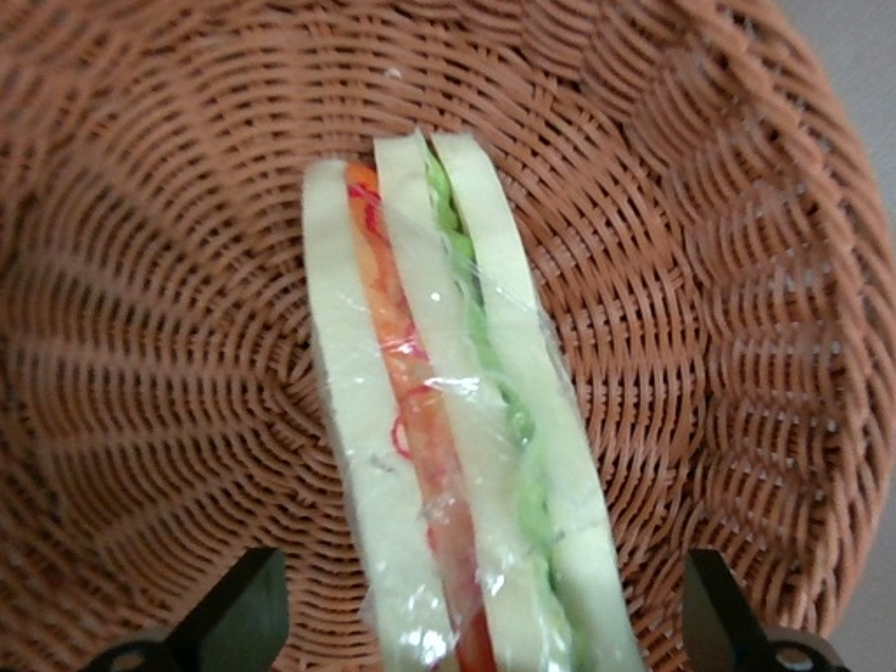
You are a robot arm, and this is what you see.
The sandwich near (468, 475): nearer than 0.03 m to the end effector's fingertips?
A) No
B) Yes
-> A) No
